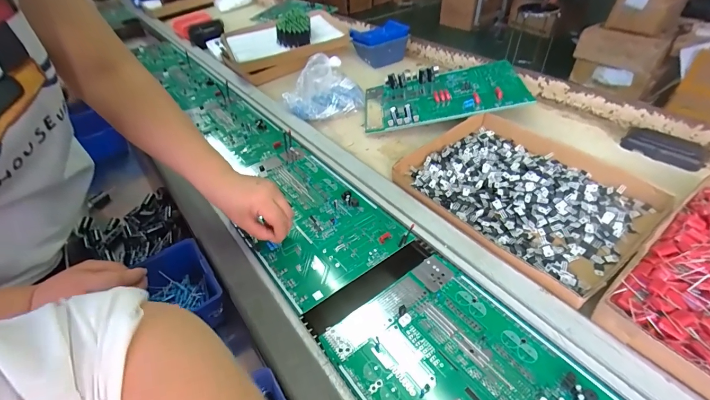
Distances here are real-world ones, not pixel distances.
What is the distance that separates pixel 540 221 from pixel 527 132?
0.634ft

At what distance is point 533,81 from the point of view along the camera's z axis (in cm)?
70.1

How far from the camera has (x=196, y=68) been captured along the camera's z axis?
3.617 feet

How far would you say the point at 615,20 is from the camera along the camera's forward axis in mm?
2126

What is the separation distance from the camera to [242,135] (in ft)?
2.380

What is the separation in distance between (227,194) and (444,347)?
0.313m

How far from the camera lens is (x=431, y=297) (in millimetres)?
393

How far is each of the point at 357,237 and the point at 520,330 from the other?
0.222m

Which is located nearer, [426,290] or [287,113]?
[426,290]

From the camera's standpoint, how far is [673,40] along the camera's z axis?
2.006 metres

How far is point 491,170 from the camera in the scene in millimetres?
515

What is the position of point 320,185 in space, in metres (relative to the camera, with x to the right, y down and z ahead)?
(-0.058, -0.025, 0.568)

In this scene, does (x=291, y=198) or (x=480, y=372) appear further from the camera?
(x=291, y=198)

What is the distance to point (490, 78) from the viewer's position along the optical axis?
693mm

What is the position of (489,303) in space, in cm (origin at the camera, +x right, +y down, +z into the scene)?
(15.3, 11.7, 38.4)

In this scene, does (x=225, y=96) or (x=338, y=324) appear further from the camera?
(x=225, y=96)

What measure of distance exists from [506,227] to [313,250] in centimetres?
26.0

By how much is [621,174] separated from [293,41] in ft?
2.596

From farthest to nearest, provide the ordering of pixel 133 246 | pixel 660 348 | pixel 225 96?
1. pixel 225 96
2. pixel 133 246
3. pixel 660 348

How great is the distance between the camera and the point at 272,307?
38.4 cm

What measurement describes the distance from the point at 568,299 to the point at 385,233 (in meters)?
0.225

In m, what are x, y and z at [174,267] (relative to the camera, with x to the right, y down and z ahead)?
(-0.249, 0.093, 0.464)

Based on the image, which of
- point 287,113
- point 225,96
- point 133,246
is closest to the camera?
point 133,246
